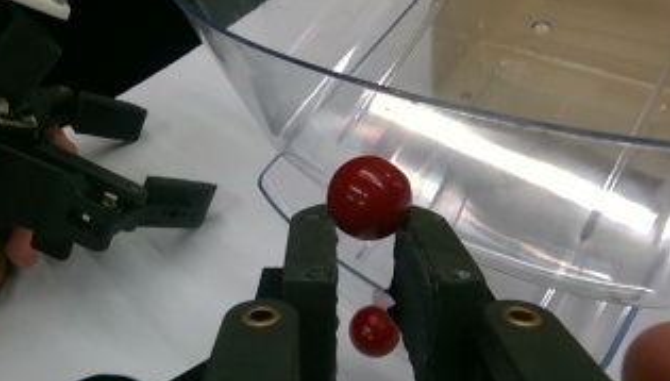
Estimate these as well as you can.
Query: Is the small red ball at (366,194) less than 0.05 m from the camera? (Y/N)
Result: N
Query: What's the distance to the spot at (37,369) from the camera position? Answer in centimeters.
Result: 19.8 cm
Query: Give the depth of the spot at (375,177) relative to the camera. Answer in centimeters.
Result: 9.9 cm
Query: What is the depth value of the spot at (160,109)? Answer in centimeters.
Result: 31.8 cm
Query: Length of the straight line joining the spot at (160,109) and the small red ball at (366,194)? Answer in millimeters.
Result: 261 mm
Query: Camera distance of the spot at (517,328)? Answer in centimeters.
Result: 6.8 cm
